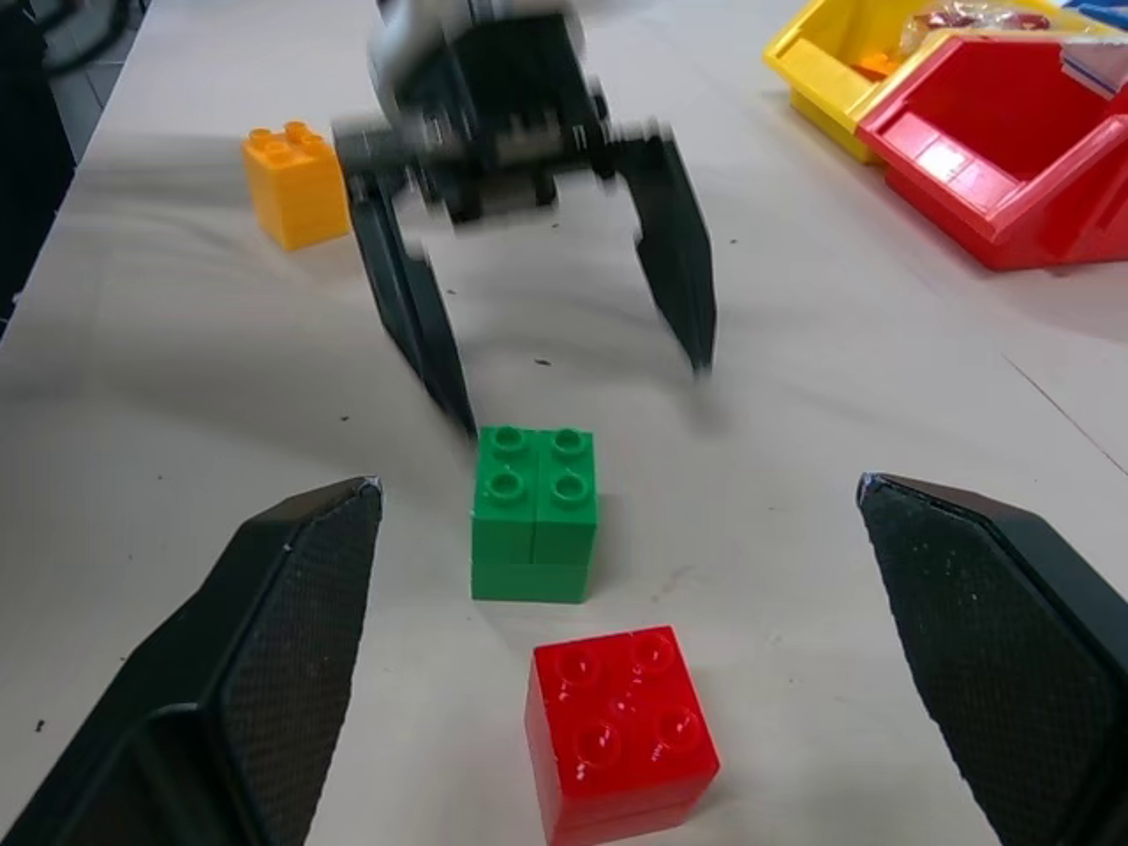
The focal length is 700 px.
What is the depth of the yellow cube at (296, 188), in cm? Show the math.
Real size ≈ 4.7 cm
Endpoints: (284, 130), (309, 243)
Apparent size = √((309 − 284)² + (243 − 130)²) = 116 px
Distance from the camera = focal length × real size ÷ apparent size = 700 × 4.7 ÷ 116 = 28.4 cm
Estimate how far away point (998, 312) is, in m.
0.316
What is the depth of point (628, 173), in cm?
22.1
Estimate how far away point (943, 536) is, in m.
0.081
